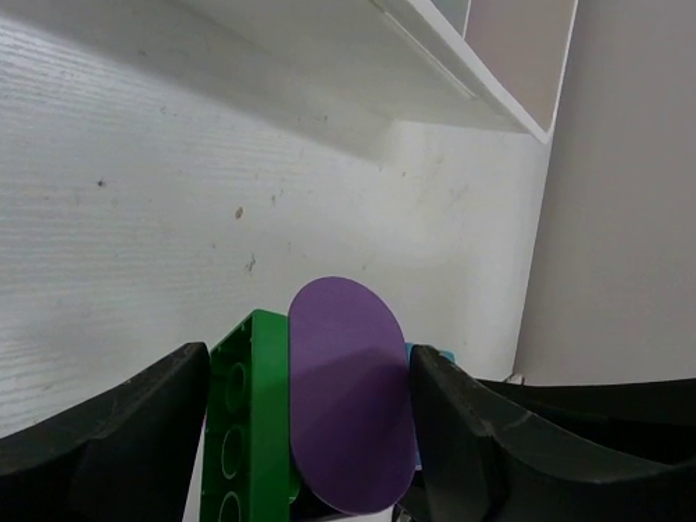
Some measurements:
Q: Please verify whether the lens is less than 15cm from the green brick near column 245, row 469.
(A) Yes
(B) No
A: A
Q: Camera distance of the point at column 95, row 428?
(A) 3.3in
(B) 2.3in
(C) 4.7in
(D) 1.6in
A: A
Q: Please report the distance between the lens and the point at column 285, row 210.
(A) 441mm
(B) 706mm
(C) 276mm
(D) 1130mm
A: C
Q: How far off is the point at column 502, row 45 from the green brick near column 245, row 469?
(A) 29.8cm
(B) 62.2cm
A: A
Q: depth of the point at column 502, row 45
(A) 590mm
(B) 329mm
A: B
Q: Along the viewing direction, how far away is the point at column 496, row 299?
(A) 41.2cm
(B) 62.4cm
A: B
